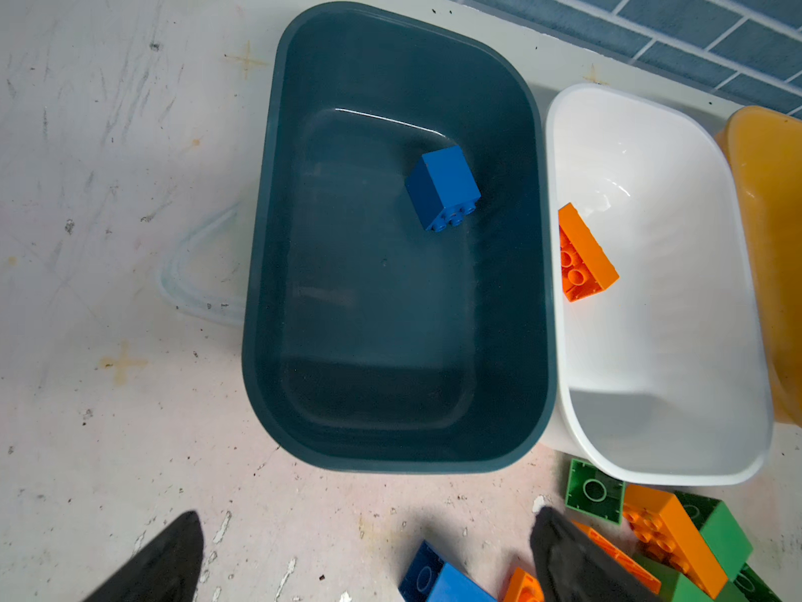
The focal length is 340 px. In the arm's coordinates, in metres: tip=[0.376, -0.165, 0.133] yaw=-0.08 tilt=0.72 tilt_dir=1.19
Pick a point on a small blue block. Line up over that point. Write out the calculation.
Small blue block: pixel (440, 184)
Going straight down, the gripper lands at: (311, 458)
Gap right in the picture ≈ 0.076 m
Gap up in the picture ≈ 0.166 m
Picture right, in the arm's axes = (cos(yaw), sin(yaw)) = (cos(-0.08), sin(-0.08)) = (0.997, -0.080)
Picture up, in the arm's axes = (-sin(yaw), cos(yaw)) = (0.080, 0.997)
Move = gap right × picture right + gap up × picture up = 0.076 × (0.997, -0.080) + 0.166 × (0.080, 0.997) = (0.089, 0.159) m
Target = tip + move = (0.376, -0.165) + (0.089, 0.159) = (0.465, -0.006) m
Length of the move = √(0.089² + 0.159²) = 0.182 m
Lined up to begin with (within 0.02 m)? 0.182 ≥ 0.02, so no
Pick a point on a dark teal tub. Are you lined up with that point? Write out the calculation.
Dark teal tub: pixel (400, 347)
Going straight down, the gripper lands at: (311, 458)
Gap right in the picture ≈ 0.057 m
Gap up in the picture ≈ 0.066 m
Picture right, in the arm's axes = (cos(yaw), sin(yaw)) = (cos(-0.08), sin(-0.08)) = (0.997, -0.080)
Picture up, in the arm's axes = (-sin(yaw), cos(yaw)) = (0.080, 0.997)
Move = gap right × picture right + gap up × picture up = 0.057 × (0.997, -0.080) + 0.066 × (0.080, 0.997) = (0.062, 0.061) m
Target = tip + move = (0.376, -0.165) + (0.062, 0.061) = (0.438, -0.104) m
Length of the move = √(0.062² + 0.061²) = 0.087 m
Lined up (within 0.02 m)? 0.087 ≥ 0.02, so no
